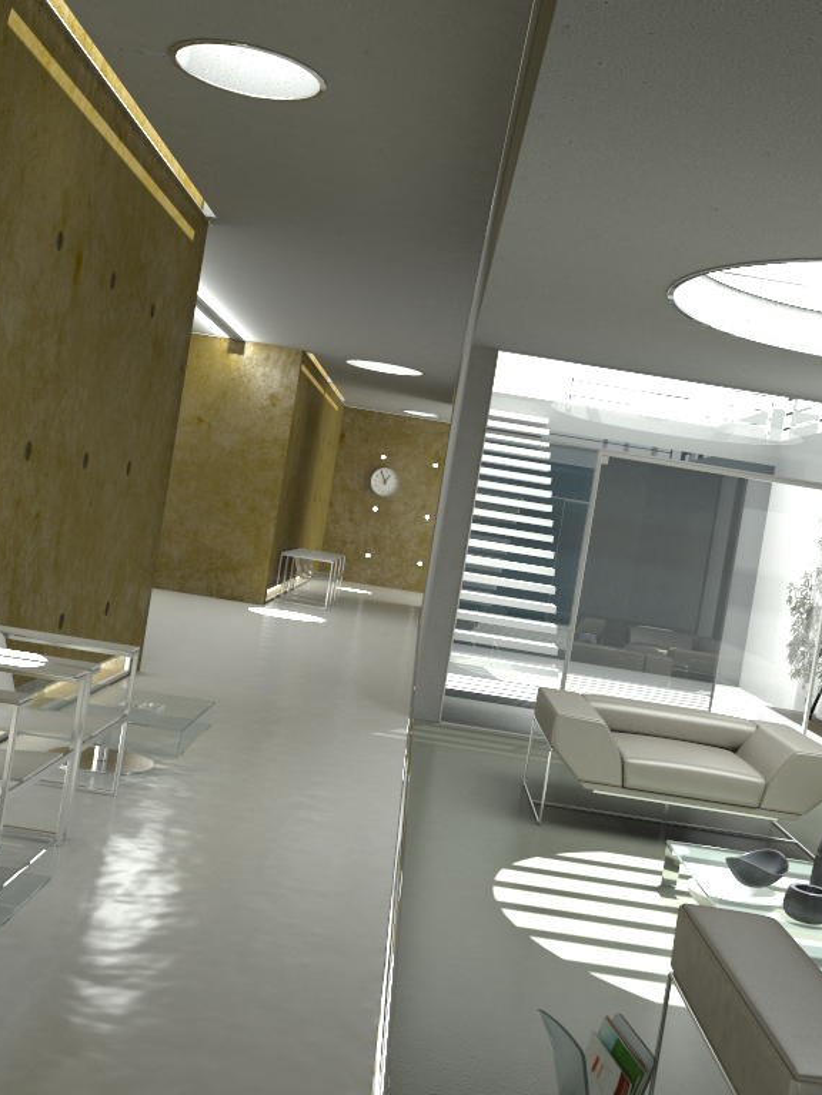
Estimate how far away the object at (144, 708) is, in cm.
608.9
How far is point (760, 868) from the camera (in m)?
4.934
